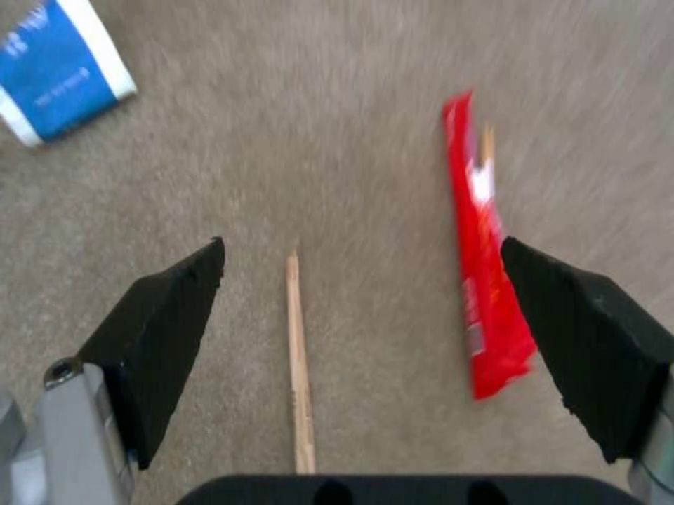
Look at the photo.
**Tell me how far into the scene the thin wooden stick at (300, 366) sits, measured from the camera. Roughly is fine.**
345 mm

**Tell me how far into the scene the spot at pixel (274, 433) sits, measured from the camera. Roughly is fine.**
344 mm

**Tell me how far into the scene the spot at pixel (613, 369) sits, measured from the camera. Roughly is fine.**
78 mm

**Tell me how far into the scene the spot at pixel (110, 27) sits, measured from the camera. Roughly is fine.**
453 mm

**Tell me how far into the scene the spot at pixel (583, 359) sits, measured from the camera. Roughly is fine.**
87 mm

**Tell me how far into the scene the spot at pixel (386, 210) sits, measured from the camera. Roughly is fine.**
397 mm

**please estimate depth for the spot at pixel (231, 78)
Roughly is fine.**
440 mm

